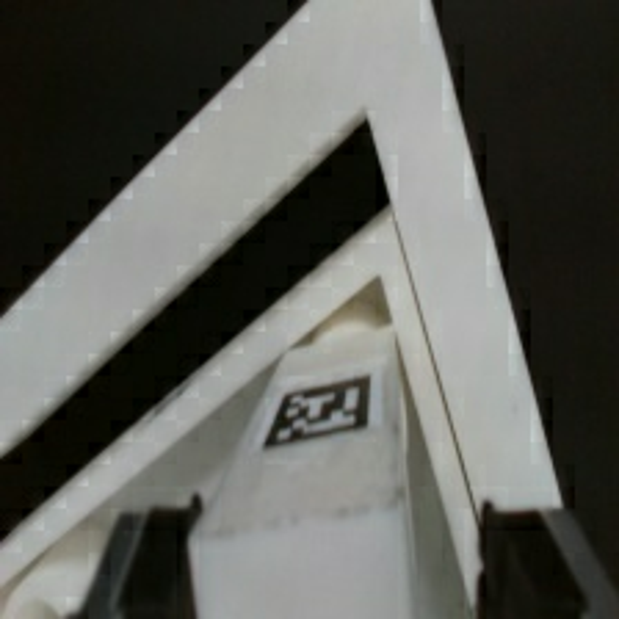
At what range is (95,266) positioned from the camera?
0.419 feet

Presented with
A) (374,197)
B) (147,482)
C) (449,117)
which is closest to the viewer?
(449,117)

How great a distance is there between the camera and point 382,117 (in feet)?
0.362

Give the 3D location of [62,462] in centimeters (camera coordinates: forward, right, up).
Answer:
(16.8, -9.6, -3.4)

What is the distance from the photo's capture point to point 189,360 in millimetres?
154

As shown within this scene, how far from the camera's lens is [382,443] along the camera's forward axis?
0.068 metres

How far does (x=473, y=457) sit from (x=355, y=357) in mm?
36

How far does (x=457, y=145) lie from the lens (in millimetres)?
108

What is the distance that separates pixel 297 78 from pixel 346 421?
2.26 inches

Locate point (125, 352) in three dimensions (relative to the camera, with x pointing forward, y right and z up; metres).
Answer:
(0.157, -0.068, -0.010)

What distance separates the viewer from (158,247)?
0.406ft

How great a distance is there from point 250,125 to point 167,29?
5.1 centimetres

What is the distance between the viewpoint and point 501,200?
134 mm

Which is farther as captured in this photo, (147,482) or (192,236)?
(147,482)

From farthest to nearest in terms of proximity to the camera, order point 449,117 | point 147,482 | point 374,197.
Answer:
point 147,482
point 374,197
point 449,117

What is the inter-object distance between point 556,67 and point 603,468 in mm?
71

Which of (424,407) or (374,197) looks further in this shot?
(374,197)

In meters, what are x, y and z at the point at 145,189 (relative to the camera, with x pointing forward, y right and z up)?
(0.122, -0.047, 0.018)

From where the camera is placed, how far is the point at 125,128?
152 mm

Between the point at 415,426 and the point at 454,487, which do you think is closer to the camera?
the point at 454,487

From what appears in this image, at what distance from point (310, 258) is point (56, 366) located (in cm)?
8.0

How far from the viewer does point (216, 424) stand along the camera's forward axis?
15.3 centimetres
